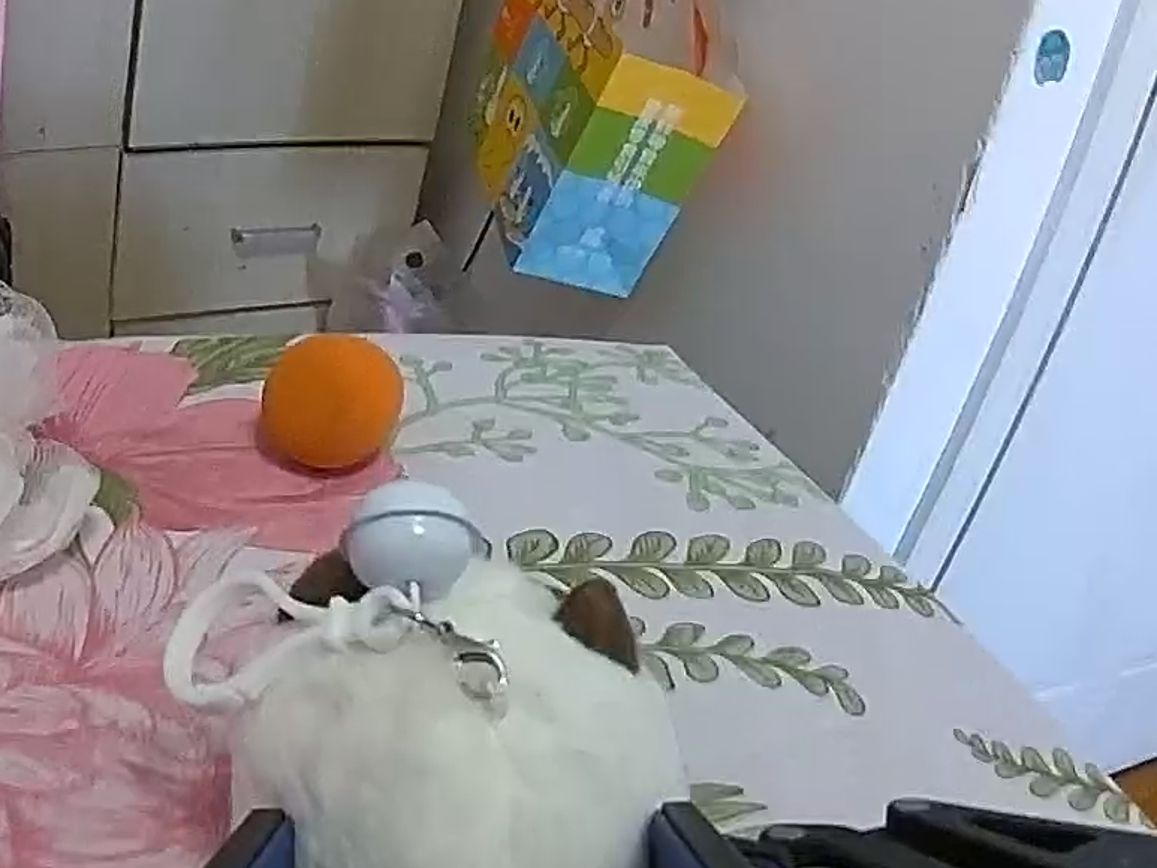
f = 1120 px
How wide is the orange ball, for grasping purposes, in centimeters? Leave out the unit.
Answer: 4.1
